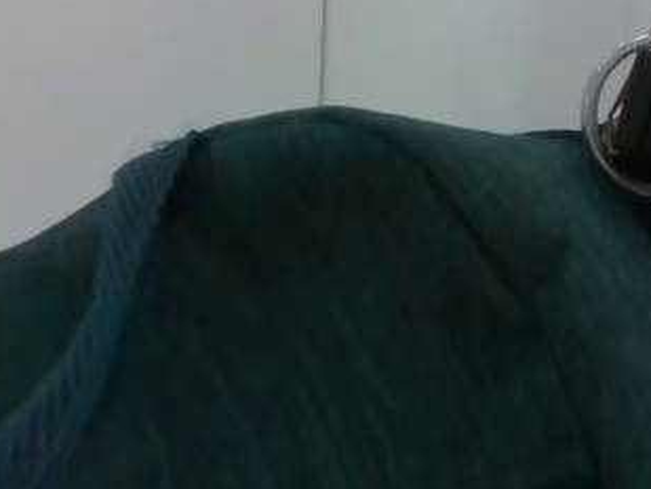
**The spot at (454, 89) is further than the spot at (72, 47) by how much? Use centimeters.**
approx. 22.4 cm

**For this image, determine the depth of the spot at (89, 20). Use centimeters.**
approx. 54.2 cm

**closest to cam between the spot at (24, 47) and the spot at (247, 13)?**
the spot at (24, 47)

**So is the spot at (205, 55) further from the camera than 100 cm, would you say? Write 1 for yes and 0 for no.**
0

